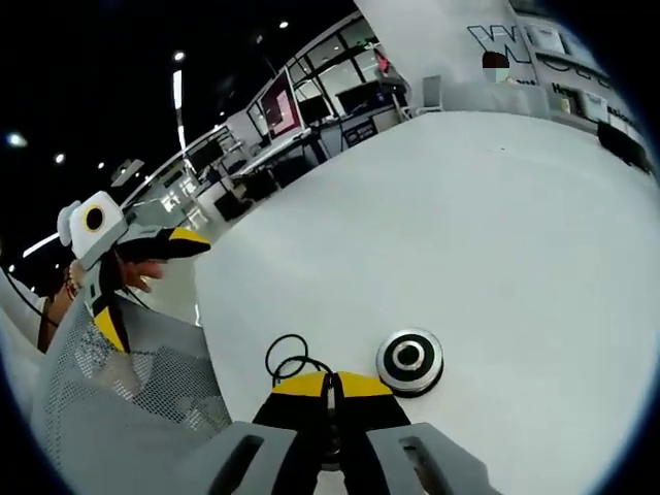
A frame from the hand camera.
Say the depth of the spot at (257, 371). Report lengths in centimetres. Approximately 17.4 cm
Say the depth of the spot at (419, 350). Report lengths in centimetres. Approximately 11.7 cm
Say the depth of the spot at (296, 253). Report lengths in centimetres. Approximately 28.9 cm
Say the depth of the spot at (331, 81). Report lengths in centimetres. Approximately 278.6 cm
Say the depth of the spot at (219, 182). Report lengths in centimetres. Approximately 300.8 cm
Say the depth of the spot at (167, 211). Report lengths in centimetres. Approximately 379.9 cm
